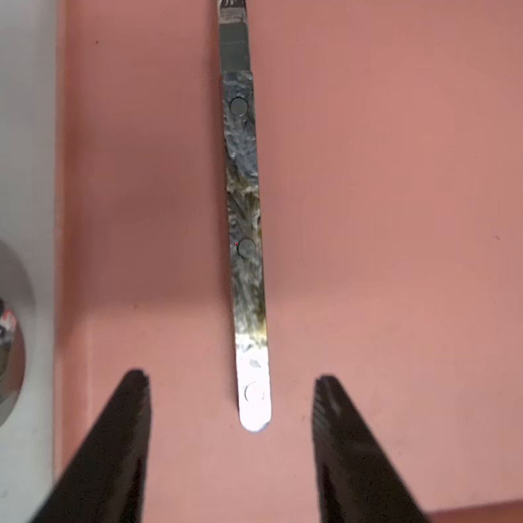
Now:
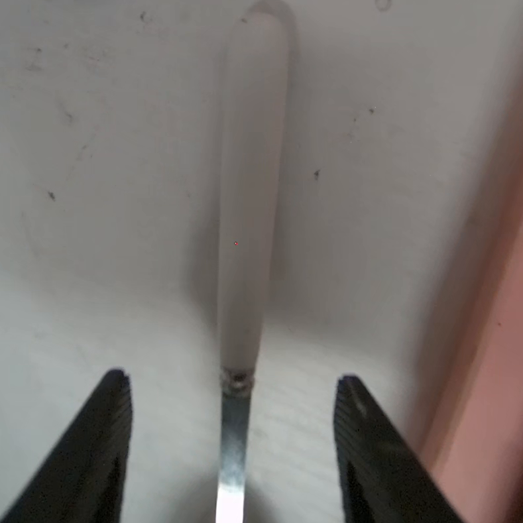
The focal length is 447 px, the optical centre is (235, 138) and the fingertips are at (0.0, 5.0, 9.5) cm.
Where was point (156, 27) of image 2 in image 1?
out of view
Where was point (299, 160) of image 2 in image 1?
out of view
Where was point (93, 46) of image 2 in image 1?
out of view
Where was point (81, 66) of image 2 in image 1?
out of view
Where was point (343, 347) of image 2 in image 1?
[5, 110]
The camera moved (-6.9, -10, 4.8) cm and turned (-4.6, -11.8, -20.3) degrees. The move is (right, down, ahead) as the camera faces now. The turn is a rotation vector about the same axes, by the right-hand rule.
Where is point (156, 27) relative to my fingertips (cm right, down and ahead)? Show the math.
In image 1: out of view, so can't triangulate
Depth by eye ≈ 12.3 cm
Right of the camera ≈ -2.2 cm
Down from the camera ≈ -2.9 cm
From the fingertips = (right, down, depth) − fingertips = (-2.2, -2.9, 12.3) − (0.0, 5.0, 9.5) = (-2.2, -7.9, 2.8) cm
Between the fingers? no
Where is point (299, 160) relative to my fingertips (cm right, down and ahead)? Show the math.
In image 1: out of view, so can't triangulate
Depth by eye ≈ 12.1 cm
Right of the camera = (x − centre x) × depth ÷ focal length = (299 − 235) × 12.1 ÷ 447 = 1.7 cm
Down from the camera = (y − centre y) × depth ÷ focal length = (160 − 138) × 12.1 ÷ 447 = 0.6 cm
From the fingertips = (right, down, depth) − fingertips = (1.7, 0.6, 12.1) − (0.0, 5.0, 9.5) = (1.7, -4.4, 2.6) cm
Between the fingers? no
